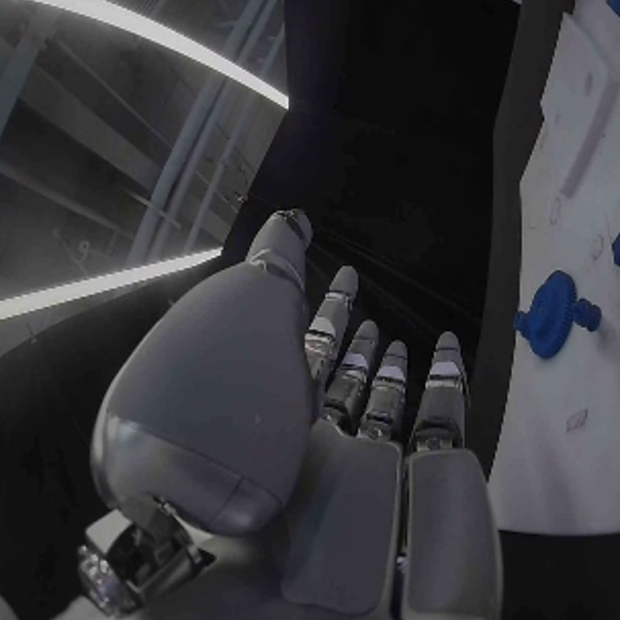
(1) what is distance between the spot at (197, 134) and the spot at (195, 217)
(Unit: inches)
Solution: 26.3 in.
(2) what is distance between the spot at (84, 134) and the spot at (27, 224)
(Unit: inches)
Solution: 30.1 in.
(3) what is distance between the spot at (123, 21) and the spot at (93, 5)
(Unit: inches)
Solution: 7.9 in.
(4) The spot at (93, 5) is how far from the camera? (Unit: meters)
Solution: 0.713 m.
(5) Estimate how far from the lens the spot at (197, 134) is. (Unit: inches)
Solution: 87.9 in.
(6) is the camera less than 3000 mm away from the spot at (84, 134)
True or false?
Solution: True.
